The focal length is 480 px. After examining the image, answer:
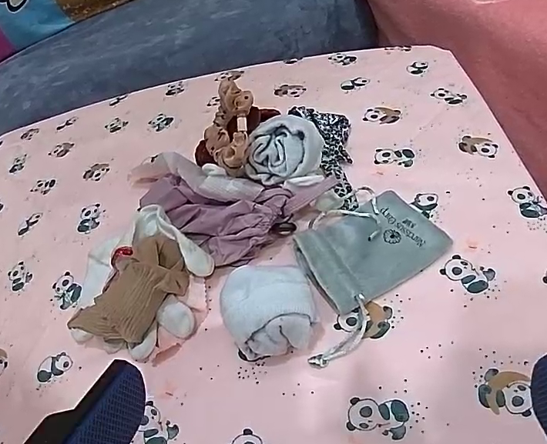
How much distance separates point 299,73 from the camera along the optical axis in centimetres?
52.6

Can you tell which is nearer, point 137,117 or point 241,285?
point 241,285

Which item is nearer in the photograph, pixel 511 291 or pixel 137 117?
pixel 511 291

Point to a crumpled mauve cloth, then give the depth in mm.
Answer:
(230,217), 336 mm

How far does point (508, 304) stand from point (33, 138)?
23.41 inches

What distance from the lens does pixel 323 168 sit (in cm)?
39.5

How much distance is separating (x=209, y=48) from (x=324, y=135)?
1.361ft

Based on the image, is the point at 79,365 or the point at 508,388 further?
the point at 79,365

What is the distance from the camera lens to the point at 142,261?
0.993ft

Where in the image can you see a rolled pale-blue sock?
[269,311]

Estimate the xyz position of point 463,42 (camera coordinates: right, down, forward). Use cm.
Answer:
(24.4, -23.9, 55.6)

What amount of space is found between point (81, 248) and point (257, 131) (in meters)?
0.190

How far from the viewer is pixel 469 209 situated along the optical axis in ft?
1.086

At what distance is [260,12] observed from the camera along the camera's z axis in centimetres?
75.8

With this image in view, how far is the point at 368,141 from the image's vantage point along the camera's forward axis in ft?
1.350

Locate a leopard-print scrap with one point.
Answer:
(334, 151)

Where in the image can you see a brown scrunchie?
(230, 136)

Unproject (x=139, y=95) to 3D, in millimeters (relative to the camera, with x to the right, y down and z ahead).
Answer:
(-174, -160, 579)

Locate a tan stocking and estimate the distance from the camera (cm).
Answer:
[132,299], 29.9 cm

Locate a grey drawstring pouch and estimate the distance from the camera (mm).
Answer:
(373,257), 314 mm

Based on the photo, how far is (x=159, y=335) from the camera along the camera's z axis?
0.309 metres

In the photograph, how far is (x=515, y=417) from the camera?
0.218 m

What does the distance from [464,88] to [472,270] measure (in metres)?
0.238
